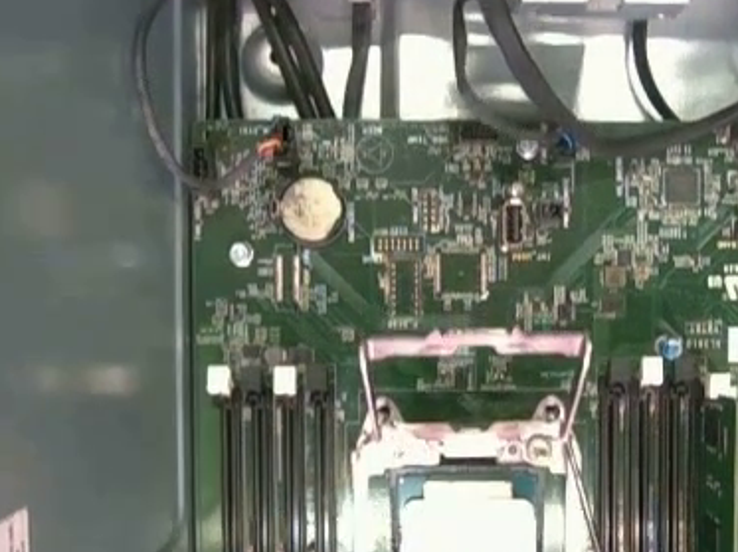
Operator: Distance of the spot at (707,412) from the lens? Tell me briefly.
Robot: Depth: 0.240 m.
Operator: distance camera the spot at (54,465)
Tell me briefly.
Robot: Somewhere near 0.177 m.
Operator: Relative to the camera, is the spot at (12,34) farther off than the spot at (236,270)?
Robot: no
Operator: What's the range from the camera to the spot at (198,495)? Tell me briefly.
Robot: 0.265 m.
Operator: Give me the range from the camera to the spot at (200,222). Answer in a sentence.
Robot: That's 0.268 m.
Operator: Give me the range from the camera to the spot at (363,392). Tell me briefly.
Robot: 0.264 m from the camera.
